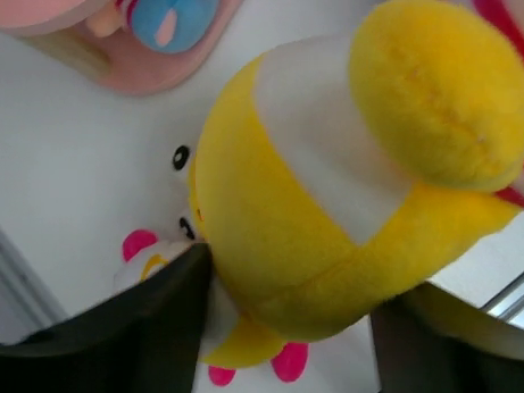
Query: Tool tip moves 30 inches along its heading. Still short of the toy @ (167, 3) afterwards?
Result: No.
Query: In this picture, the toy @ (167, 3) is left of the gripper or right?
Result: left
